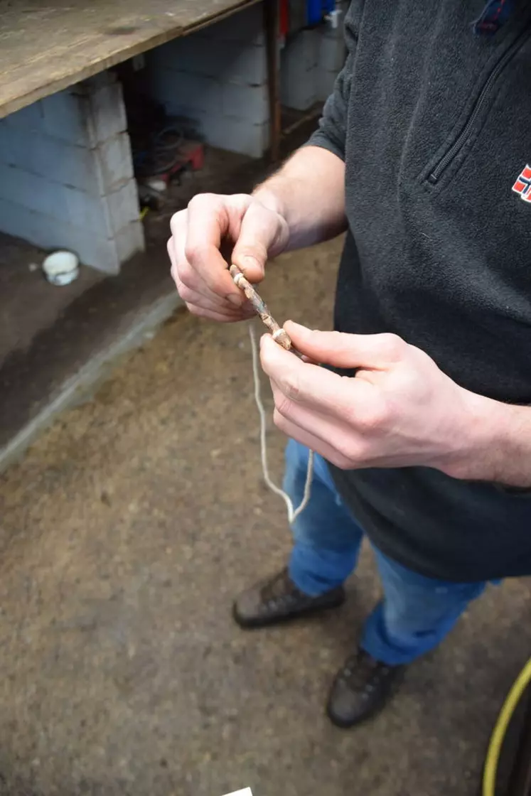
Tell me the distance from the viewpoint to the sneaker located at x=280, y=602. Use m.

Around 1.71 m

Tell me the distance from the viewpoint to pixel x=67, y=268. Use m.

Around 2.40 m

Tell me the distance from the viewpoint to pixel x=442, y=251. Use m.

Around 1.02 m

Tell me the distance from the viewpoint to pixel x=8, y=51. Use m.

Around 1.85 m

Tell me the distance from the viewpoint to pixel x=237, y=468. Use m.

Around 2.02 m

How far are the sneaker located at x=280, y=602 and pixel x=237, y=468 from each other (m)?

Around 0.40 m

